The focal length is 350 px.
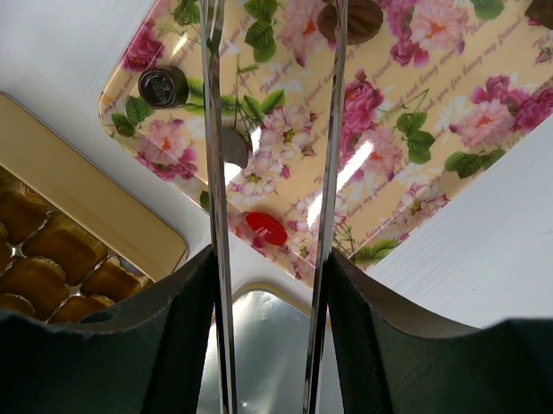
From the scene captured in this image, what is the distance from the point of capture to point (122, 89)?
21.8 centimetres

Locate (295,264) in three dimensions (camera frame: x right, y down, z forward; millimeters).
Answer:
(14, 43, 260)

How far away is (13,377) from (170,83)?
0.197 metres

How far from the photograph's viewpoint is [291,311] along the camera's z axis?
0.287 m

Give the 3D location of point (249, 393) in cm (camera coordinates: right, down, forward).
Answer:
(-2.5, 17.8, 32.9)

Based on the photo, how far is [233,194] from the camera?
0.248 meters

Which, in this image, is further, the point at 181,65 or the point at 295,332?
the point at 295,332

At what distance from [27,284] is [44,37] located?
0.548 feet

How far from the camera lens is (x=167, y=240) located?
0.250 metres

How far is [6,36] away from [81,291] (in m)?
0.166

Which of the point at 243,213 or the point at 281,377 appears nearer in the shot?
the point at 243,213

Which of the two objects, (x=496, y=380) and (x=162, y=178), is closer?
(x=496, y=380)

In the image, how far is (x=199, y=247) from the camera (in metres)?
0.270

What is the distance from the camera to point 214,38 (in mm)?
208

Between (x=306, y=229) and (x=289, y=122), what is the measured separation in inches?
3.08

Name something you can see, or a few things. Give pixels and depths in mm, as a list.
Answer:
- silver lid (267, 352): 307 mm

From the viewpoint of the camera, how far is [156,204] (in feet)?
0.844

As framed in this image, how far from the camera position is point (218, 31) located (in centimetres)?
20.7
